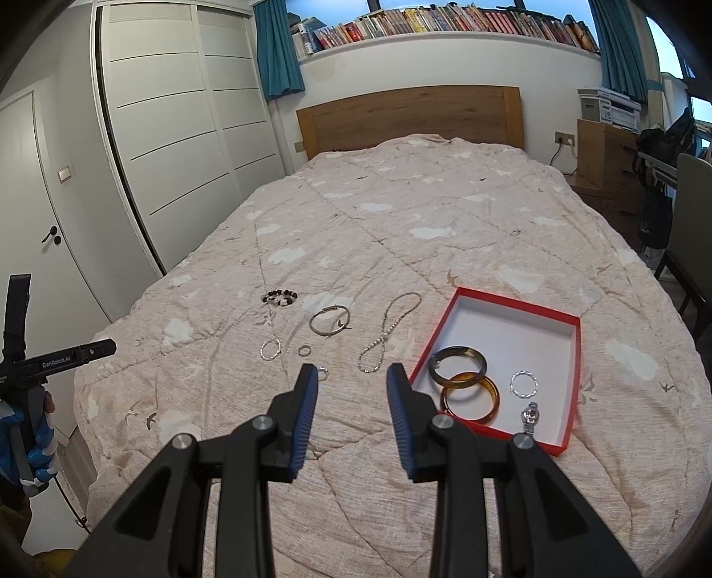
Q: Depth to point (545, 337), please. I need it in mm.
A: Around 330 mm.
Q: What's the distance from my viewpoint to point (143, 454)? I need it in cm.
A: Around 28.4 cm.
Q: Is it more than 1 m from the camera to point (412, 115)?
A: Yes.
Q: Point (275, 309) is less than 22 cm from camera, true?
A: No.
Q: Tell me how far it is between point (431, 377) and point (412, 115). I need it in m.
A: Around 1.758 m.
